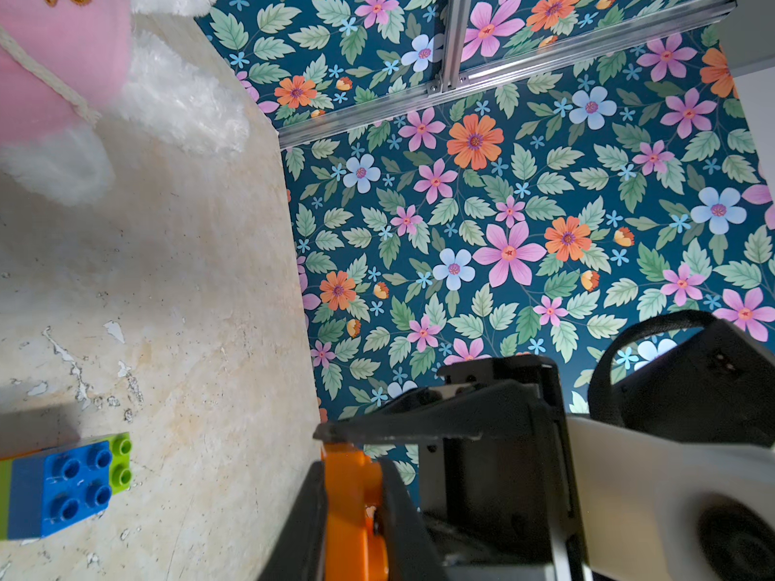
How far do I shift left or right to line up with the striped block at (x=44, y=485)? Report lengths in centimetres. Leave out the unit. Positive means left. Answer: 14
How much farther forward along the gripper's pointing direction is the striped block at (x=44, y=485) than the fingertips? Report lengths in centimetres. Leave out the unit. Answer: 3
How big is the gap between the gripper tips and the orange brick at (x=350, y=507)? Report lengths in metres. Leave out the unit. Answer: 0.02
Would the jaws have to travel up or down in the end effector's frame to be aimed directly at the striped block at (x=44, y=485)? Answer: down
